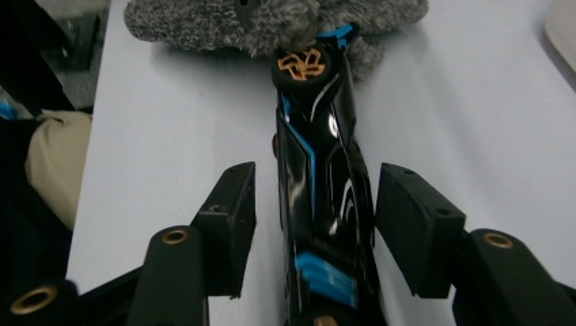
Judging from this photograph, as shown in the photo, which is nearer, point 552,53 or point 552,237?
point 552,237

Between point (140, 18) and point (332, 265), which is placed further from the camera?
point (140, 18)

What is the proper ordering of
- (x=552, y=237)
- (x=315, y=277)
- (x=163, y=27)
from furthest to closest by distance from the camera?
(x=163, y=27) → (x=552, y=237) → (x=315, y=277)

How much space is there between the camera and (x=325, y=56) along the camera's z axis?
10.5 centimetres

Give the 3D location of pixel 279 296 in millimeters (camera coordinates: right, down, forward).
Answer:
(-4, 61, 133)

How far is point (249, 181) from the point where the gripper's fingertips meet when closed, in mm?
31

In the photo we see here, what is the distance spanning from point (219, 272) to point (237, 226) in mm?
12

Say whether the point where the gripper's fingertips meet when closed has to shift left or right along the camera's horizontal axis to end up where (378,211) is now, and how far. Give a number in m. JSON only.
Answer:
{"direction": "right", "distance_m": 0.021}

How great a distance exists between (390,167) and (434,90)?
0.115 metres

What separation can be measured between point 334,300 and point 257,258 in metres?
0.075

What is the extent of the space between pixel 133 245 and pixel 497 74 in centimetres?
23.5

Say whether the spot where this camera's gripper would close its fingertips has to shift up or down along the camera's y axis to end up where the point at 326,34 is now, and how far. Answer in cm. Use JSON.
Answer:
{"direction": "up", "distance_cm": 5.5}

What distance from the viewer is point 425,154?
6.41 inches

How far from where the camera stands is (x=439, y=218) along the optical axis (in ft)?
0.221

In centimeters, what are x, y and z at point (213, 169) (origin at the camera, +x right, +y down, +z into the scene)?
(-4.1, 0.3, 16.2)

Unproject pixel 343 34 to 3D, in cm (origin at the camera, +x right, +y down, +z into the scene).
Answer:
(2.1, -4.8, 11.1)

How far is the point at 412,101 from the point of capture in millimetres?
178

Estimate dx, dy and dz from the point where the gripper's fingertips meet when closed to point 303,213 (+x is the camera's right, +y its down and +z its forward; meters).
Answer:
(-0.005, 0.007, -0.035)

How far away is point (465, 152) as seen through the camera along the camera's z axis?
162 mm

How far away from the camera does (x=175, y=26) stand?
16.0 cm

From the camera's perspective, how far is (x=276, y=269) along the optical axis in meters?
0.138

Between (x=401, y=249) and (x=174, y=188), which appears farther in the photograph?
(x=174, y=188)

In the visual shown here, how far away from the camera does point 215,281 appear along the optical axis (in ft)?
0.243

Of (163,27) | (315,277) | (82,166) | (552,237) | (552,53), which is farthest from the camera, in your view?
(82,166)

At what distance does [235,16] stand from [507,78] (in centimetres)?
17.1

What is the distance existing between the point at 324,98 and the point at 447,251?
0.163 feet

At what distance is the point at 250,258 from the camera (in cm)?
14.1
